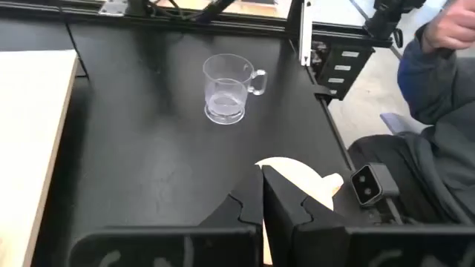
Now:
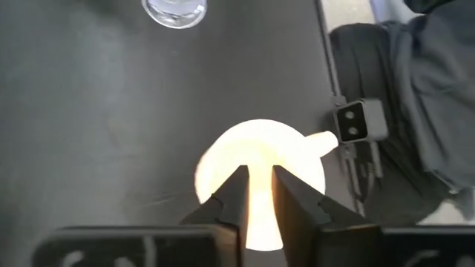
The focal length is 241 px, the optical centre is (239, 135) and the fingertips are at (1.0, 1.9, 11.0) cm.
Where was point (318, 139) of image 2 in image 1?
[330, 179]
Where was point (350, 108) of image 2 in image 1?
[361, 173]
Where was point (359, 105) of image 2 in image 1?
[367, 168]
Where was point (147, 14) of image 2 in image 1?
[207, 116]
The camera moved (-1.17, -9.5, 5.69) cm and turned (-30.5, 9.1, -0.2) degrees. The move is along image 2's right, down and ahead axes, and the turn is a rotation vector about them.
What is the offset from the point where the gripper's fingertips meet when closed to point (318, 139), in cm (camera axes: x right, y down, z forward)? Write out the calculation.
In image 1: (330, 179)
Lens distortion: small
Corrected for the turn = (330, 179) rotated by (30.5, -9.1, 0.2) degrees = (291, 48)
Shift in y = 48 - 139 = -91 px
Pixels from centre = 48 - 135 = -87 px
Depth = (focal length * move down - pixels from centre * move ahead) / shift = (241 * (-9.5) - (-87) * 5.69) / (-91) = (-2289.5 - (-495.03)) / (-91) = -1794.47 / (-91) = 19.7 cm
Right of the camera = (x - centre x) * depth / focal length = (318 - 239) * 19.7 / 241 = 6.5 cm
Down from the camera = (y - centre y) * depth / focal length = (139 - 135) * 19.7 / 241 = 0.3 cm
Offset = (right, down, depth) - fingertips = (6.5, 0.3, 19.7) - (1.0, 1.9, 11.0) = (5.5, -1.6, 8.7) cm
Between the fingers? no
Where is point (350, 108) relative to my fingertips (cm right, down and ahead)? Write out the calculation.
In image 1: (361, 173)
Lens distortion: small
Corrected for the turn = (361, 173) rotated by (30.5, -9.1, 0.2) degrees = (321, 42)
Shift in y = 42 - 108 = -66 px
Pixels from centre = 42 - 135 = -93 px
Depth = (focal length * move down - pixels from centre * move ahead) / shift = (241 * (-9.5) - (-93) * 5.69) / (-66) = (-2289.5 - (-529.17)) / (-66) = -1760.33 / (-66) = 26.7 cm
Right of the camera = (x - centre x) * depth / focal length = (350 - 239) * 26.7 / 241 = 12.3 cm
Down from the camera = (y - centre y) * depth / focal length = (108 - 135) * 26.7 / 241 = -3.0 cm
Offset = (right, down, depth) - fingertips = (12.3, -3.0, 26.7) - (1.0, 1.9, 11.0) = (11.3, -4.9, 15.7) cm
Between the fingers? no
